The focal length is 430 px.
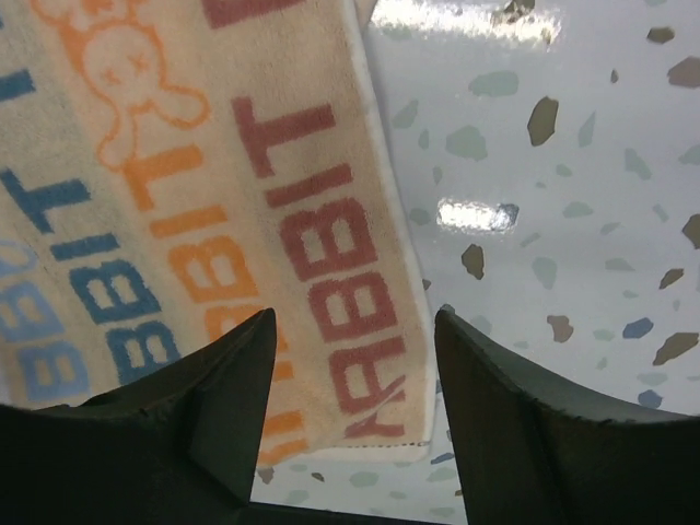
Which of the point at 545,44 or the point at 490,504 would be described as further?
the point at 545,44

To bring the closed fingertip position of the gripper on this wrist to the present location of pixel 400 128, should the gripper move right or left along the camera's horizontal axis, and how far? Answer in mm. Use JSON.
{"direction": "right", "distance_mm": 20}

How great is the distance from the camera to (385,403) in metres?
0.26

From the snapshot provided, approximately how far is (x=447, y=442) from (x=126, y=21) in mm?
276

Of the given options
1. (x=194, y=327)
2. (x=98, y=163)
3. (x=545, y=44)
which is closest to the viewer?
(x=545, y=44)

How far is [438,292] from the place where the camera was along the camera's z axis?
225 millimetres

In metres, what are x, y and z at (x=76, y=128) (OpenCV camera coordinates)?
(-0.132, -0.066, 0.198)

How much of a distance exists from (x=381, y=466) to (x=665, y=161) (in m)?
0.23

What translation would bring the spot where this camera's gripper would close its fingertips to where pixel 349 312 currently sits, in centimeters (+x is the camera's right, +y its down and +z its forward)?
(-0.4, 0.5, 8.2)

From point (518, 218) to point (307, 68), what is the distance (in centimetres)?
11.9

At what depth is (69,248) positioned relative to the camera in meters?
0.22

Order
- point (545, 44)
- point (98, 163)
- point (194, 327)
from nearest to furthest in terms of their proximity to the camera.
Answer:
point (545, 44) < point (98, 163) < point (194, 327)

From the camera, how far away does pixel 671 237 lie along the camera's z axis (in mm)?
207

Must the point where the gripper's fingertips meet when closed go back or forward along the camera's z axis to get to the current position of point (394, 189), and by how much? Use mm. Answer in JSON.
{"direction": "forward", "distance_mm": 54}

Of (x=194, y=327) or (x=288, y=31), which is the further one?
(x=194, y=327)

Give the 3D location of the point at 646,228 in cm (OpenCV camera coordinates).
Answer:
(13.9, -2.0, 20.5)

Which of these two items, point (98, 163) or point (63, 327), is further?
point (63, 327)

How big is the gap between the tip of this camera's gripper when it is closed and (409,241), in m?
0.08

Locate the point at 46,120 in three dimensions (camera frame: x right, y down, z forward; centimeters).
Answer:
(-14.5, -6.9, 19.8)

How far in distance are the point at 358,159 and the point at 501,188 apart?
0.224 ft

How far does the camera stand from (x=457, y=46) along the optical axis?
0.18m

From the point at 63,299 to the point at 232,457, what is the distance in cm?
19.7

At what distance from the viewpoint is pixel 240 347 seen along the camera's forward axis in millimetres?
106

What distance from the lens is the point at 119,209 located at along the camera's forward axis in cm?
21.4

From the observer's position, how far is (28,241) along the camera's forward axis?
0.22m

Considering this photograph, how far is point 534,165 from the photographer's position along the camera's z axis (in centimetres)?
19.6

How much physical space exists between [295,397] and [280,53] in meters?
0.18
